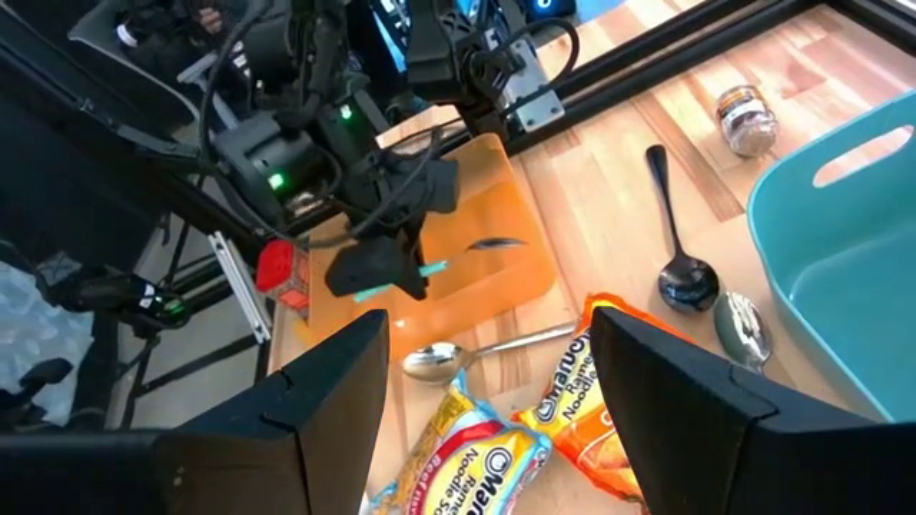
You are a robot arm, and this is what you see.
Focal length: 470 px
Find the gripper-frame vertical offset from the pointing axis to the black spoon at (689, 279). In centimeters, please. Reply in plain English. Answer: The gripper's vertical error to the black spoon at (689, 279), expressed in its own frame, is 9.4 cm down.
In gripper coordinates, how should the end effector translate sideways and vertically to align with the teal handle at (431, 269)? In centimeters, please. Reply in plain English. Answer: To line the gripper up with the teal handle at (431, 269) in its own frame, it should move 3.6 cm left and 12.6 cm down.
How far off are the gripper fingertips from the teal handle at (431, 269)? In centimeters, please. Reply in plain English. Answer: The teal handle at (431, 269) sits 36.7 cm from the gripper's fingertips.
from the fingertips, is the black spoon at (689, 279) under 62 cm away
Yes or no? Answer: Yes.
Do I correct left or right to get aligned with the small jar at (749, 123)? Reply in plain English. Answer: To reach the small jar at (749, 123), the hand has to go right.
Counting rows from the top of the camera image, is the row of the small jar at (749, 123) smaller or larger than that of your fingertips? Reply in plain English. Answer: The row number is smaller for the small jar at (749, 123).
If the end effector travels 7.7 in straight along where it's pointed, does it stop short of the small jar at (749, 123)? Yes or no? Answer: Yes.
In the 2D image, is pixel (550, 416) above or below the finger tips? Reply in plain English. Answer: Pixel (550, 416) appears below the finger tips in the 2D image.
